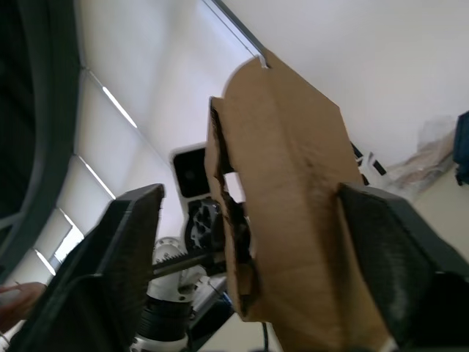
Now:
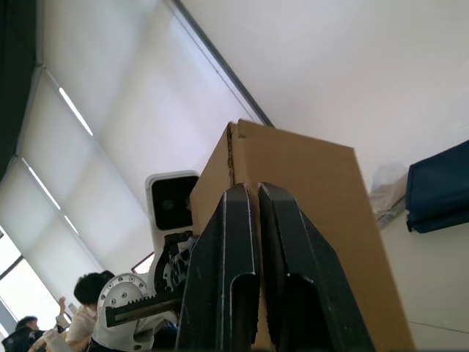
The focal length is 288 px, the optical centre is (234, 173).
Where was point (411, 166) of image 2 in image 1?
[459, 116]
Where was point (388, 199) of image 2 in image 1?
[435, 155]
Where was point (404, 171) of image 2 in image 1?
[454, 124]
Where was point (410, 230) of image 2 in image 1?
[460, 184]
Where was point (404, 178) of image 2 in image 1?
[453, 131]
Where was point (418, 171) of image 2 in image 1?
[468, 120]
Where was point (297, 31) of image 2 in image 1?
out of view
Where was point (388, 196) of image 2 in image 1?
[435, 152]
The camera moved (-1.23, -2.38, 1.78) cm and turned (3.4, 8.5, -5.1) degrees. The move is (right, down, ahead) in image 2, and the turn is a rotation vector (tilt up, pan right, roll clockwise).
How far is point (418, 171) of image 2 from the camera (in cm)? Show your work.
In image 1: (468, 120)
Lens distortion: too large to triangulate
Depth: about 55.0 cm
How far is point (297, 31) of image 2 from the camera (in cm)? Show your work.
In image 1: out of view, so can't triangulate
Depth: about 78.7 cm
